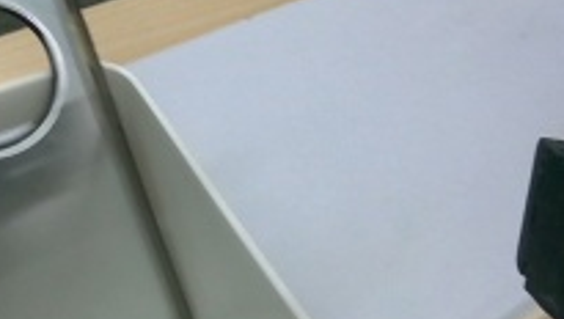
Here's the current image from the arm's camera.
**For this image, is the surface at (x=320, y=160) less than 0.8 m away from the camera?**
Yes

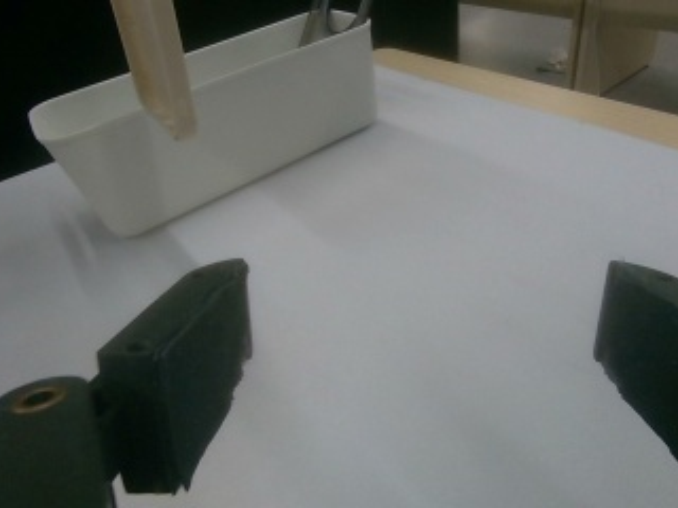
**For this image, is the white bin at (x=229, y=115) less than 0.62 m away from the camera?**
Yes

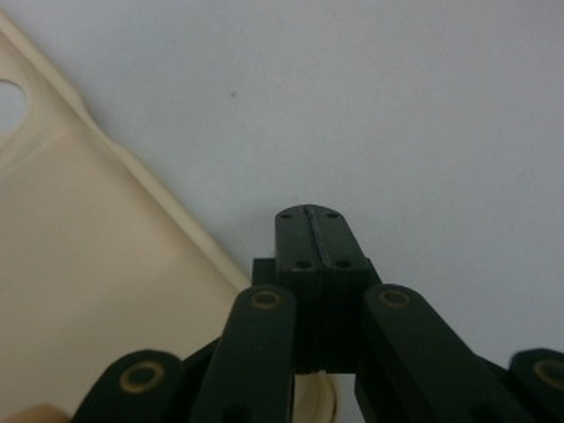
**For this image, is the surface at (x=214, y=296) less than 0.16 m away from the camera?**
Yes

